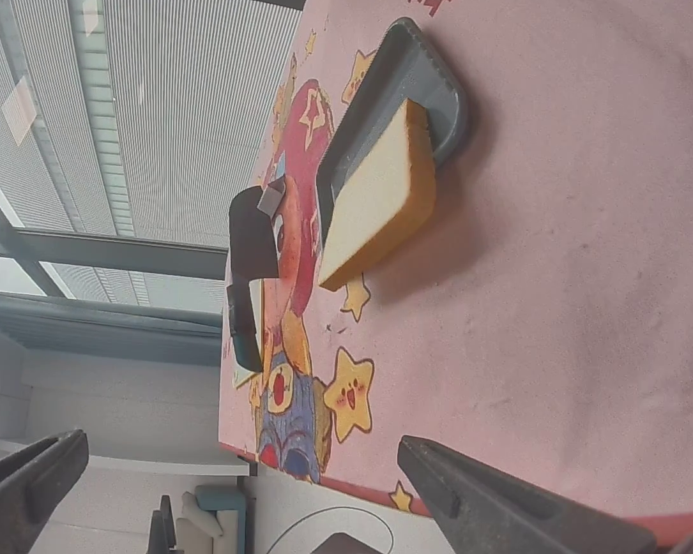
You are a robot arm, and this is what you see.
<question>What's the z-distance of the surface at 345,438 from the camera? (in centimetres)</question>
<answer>22.4 cm</answer>
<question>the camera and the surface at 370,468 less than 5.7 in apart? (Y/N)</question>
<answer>N</answer>
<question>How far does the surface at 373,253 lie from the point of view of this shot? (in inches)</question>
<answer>6.8 in</answer>
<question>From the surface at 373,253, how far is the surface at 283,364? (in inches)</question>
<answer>9.8 in</answer>
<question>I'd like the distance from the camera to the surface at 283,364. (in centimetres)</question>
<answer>37.7 cm</answer>
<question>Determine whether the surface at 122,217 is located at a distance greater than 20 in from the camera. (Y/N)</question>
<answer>Y</answer>
